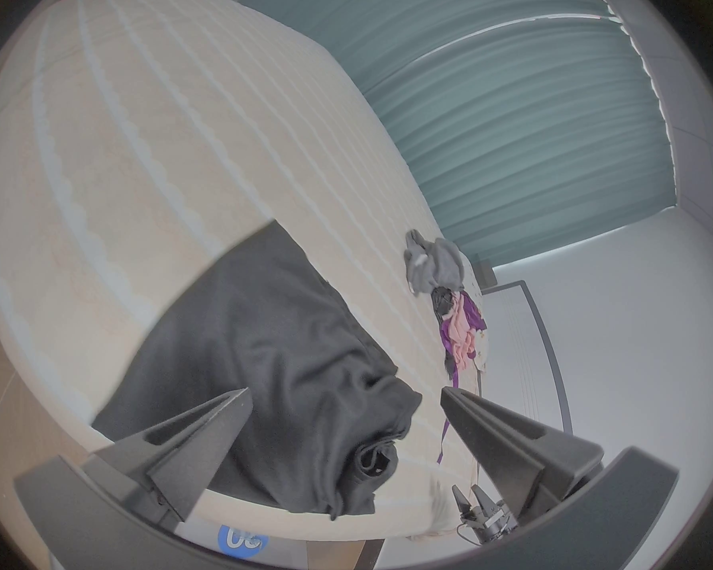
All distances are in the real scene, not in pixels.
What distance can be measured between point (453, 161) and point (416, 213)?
86.5 cm

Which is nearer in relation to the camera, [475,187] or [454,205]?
[475,187]

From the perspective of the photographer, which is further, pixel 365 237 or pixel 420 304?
pixel 420 304

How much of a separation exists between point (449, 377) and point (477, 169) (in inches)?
55.50

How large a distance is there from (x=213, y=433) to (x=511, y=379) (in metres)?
1.254

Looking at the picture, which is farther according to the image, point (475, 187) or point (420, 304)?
point (475, 187)

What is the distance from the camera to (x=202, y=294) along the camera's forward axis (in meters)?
0.121

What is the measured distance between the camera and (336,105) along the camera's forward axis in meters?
0.496

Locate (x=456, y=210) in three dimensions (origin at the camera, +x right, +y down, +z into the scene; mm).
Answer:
(781, -580, 1483)

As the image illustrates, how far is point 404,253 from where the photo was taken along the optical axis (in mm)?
508

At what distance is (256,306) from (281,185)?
161 mm

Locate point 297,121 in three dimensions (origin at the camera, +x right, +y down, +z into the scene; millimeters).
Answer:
(-100, -290, 300)

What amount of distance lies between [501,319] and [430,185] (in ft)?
3.525

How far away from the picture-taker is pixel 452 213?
150.8 centimetres

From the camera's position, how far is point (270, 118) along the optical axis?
0.244m

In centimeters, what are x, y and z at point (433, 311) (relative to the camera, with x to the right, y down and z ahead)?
(22.8, 7.7, 59.1)

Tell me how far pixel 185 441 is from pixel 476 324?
72.3 cm

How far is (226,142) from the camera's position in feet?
0.576

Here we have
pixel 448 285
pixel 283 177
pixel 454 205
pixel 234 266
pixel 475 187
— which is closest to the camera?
pixel 234 266

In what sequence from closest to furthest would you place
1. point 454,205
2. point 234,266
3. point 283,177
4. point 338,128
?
point 234,266, point 283,177, point 338,128, point 454,205

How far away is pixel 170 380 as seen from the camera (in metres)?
0.086

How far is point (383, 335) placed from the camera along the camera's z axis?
1.045ft

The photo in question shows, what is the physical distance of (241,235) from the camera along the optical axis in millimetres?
171
